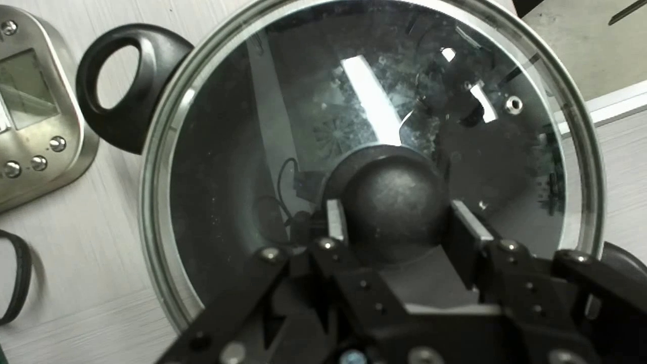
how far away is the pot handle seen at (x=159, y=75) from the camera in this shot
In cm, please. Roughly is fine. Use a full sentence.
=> The range from the camera to the pot handle seen at (x=159, y=75) is 23 centimeters.
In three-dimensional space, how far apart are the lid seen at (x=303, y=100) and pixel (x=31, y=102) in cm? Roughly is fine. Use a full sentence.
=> The distance of the lid seen at (x=303, y=100) from pixel (x=31, y=102) is about 27 centimeters.
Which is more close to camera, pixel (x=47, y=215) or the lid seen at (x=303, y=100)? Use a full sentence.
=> Weighing pixel (x=47, y=215) against the lid seen at (x=303, y=100) for camera distance, the nearer is the lid seen at (x=303, y=100).
